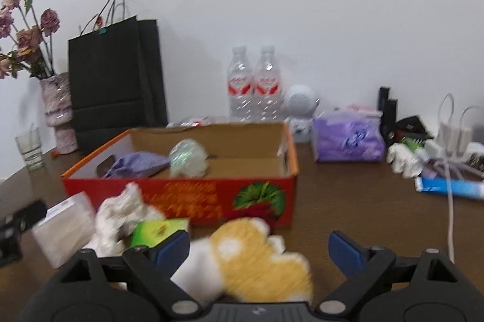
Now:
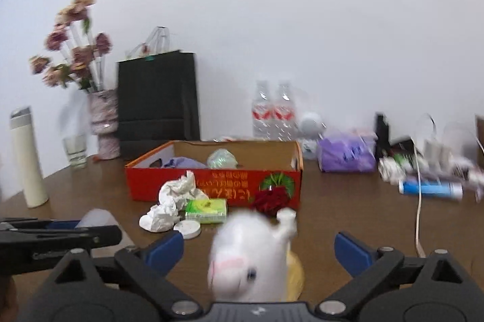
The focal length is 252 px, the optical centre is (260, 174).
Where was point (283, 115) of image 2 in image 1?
[266, 90]
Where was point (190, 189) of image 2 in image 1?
[136, 208]
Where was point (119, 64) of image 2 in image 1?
[69, 42]
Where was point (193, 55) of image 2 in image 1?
[155, 22]
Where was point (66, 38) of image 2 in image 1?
[11, 21]
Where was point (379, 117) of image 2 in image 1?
[385, 92]
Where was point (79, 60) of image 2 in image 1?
[24, 45]
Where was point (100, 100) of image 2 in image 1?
[52, 87]
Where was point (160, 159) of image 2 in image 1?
[112, 156]
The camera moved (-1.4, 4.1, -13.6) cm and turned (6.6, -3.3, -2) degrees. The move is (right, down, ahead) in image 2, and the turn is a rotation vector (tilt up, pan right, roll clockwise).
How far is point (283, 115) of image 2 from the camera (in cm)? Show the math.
In image 1: (266, 90)
Lens distortion: small
Without the rotation = (266, 90) rotated by (-6.6, 3.3, 2) degrees = (283, 121)
Disparity in y = 121 - 115 = 6 px, too small to triangulate
Depth by eye: about 69.6 cm
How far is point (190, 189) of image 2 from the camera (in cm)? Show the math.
In image 1: (136, 208)
Lens distortion: too large to triangulate
Depth by eye: about 40.3 cm
